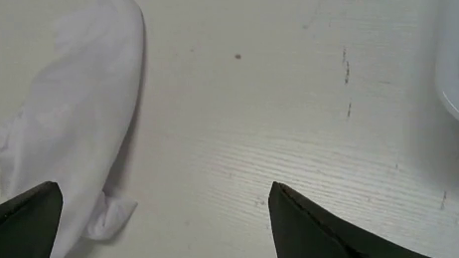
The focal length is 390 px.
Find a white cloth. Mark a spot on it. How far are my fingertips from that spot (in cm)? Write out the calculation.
Where the fingertips would meet: at (164, 191), depth ≈ 14.9 cm
White cloth: at (65, 136), depth ≈ 39.8 cm
Ahead = object depth − fingertip depth = 39.8 − 14.9 = 24.9 cm
Right of the fingertips ≈ -11.2 cm
Down from the fingertips ≈ -2.7 cm
Straight-line distance = √(ahead² + right² + down²) = √(24.9² + (-11.2)² + (-2.7)²) = 27.4 cm
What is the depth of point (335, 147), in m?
0.35
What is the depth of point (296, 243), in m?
0.12
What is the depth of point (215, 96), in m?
0.41
